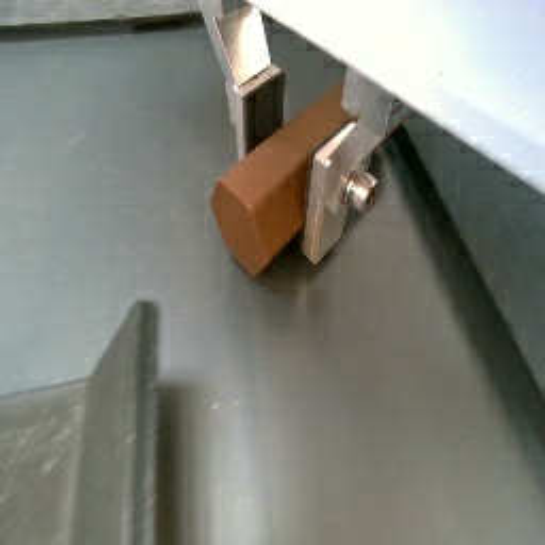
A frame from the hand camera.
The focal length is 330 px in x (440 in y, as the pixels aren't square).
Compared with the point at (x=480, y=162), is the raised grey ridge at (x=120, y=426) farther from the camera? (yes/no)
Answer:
No
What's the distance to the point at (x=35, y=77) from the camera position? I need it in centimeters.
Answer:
The camera sees the point at (x=35, y=77) at a depth of 21 centimeters.
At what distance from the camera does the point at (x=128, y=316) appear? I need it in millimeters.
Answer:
The camera sees the point at (x=128, y=316) at a depth of 94 millimeters.
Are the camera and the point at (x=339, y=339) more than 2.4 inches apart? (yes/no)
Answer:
Yes
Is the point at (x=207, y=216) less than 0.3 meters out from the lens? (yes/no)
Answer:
Yes
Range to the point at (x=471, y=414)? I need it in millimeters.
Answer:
From the viewpoint of this photo, the point at (x=471, y=414) is 116 millimeters away.
